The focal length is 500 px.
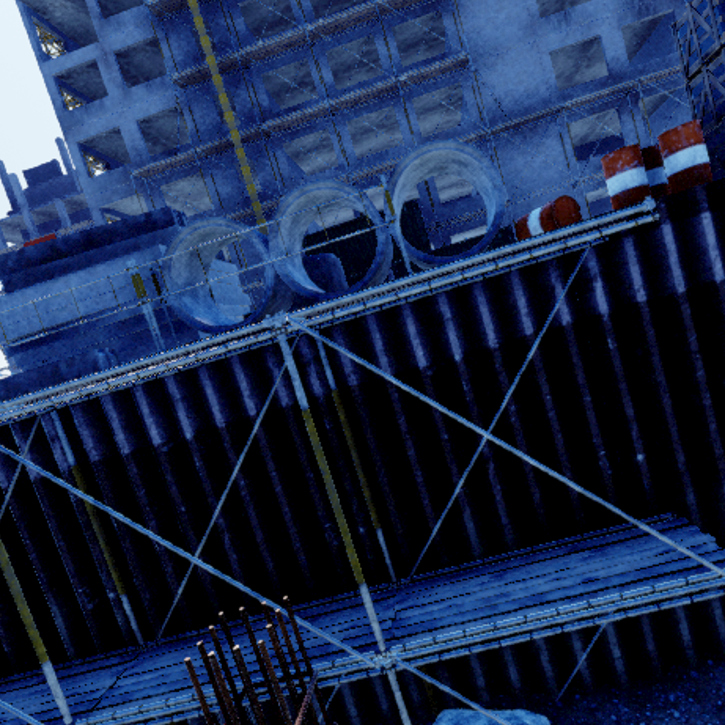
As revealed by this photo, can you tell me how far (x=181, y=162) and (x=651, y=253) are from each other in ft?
99.6

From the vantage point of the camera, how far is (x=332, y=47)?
2990 centimetres

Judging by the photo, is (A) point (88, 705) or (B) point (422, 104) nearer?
(A) point (88, 705)

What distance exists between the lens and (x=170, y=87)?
31.6 meters

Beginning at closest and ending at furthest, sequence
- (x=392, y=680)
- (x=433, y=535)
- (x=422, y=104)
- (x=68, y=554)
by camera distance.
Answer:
1. (x=392, y=680)
2. (x=433, y=535)
3. (x=68, y=554)
4. (x=422, y=104)

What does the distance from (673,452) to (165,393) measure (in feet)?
23.6

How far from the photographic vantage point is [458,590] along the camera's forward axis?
21.0 ft

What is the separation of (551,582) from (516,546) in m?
1.02

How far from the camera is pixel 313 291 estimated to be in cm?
758

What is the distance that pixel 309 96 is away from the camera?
35595mm

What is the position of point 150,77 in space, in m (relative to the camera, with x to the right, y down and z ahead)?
(-13.97, -18.97, 36.13)

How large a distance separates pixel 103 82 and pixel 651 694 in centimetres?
4224

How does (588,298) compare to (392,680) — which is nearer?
(392,680)

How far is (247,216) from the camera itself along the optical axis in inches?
1220

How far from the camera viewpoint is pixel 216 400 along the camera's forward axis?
7.35m

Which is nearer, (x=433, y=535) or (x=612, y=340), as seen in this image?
(x=612, y=340)

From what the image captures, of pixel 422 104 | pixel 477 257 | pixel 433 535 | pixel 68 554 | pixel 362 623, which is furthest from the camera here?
pixel 422 104

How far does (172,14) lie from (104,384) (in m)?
33.2

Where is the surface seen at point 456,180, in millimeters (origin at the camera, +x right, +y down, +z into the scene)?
(6813, -12732, 35496)

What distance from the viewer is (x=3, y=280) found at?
11.8 m

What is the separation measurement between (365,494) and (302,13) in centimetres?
3146

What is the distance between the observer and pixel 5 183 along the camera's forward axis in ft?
212

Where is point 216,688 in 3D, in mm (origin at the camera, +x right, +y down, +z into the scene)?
(-851, 1936, 2990)
